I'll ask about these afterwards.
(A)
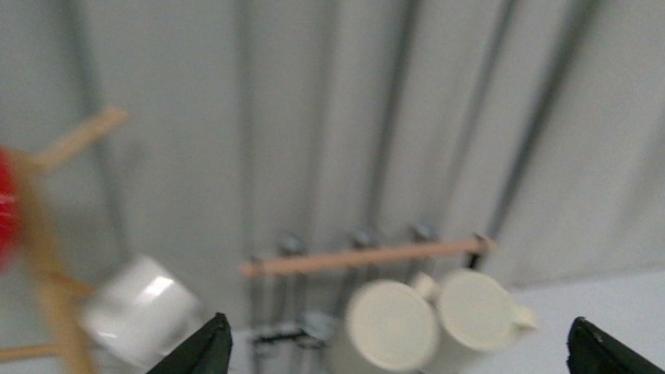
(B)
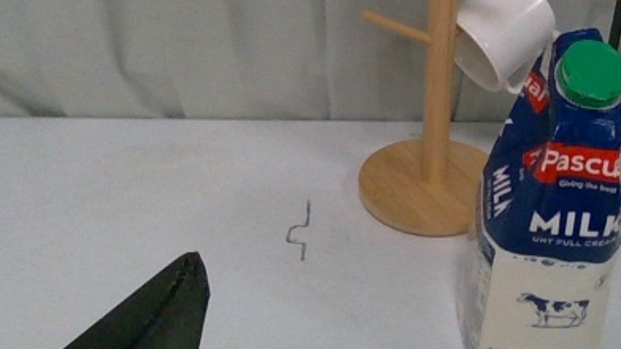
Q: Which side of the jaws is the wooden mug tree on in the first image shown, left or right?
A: left
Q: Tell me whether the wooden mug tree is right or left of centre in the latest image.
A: right
